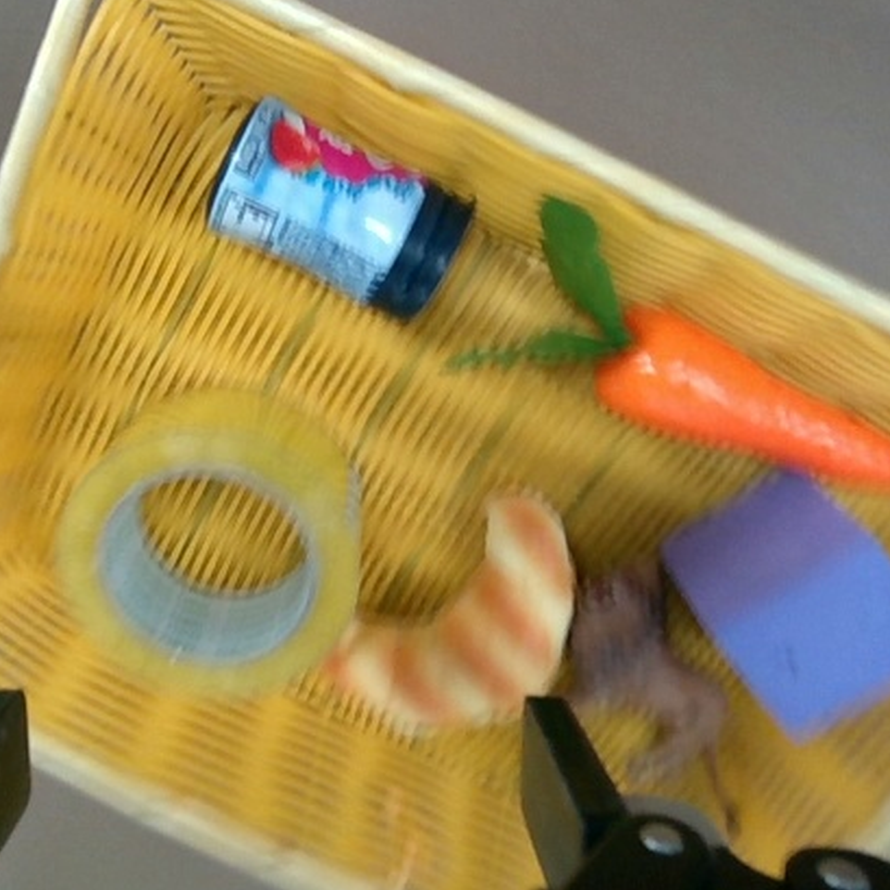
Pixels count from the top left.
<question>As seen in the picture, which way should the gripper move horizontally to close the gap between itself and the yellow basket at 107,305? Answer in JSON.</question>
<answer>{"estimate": "left"}</answer>
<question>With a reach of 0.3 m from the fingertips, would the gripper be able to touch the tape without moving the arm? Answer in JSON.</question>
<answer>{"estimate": true}</answer>
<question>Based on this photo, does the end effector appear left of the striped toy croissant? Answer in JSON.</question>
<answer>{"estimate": true}</answer>
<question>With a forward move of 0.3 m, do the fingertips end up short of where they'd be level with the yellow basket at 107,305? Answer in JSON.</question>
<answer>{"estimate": false}</answer>
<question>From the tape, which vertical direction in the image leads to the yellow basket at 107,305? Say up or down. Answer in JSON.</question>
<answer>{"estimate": "up"}</answer>
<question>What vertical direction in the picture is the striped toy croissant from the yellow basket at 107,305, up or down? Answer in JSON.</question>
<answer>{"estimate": "down"}</answer>
